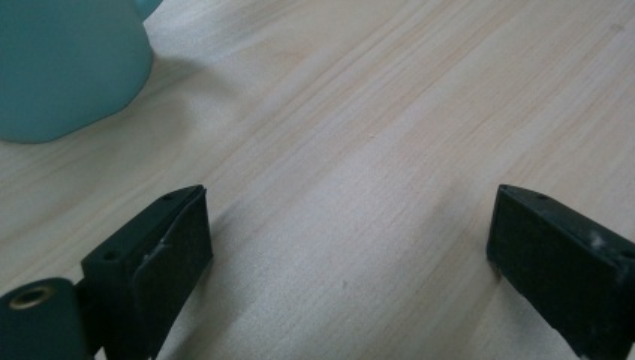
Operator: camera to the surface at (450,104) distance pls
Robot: 12.8 centimetres
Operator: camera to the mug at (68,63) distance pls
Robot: 10.2 centimetres
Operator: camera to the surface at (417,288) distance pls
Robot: 9.5 centimetres
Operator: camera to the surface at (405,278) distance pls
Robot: 9.7 centimetres
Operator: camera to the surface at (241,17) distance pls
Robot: 15.4 centimetres
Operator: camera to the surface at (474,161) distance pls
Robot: 11.6 centimetres
